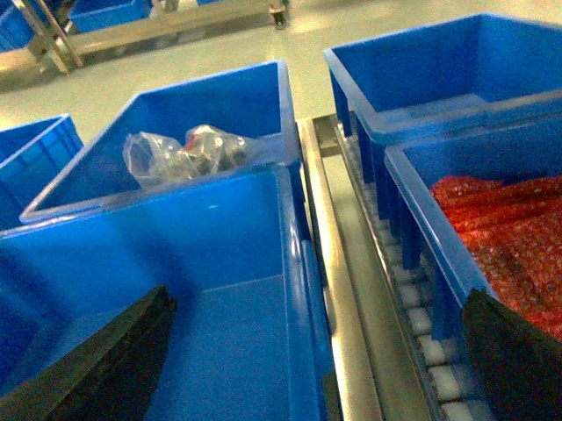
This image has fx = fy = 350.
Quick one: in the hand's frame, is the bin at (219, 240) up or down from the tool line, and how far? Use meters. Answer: Down 0.166 meters
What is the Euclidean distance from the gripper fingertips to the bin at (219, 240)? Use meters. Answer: Approx. 0.333 meters
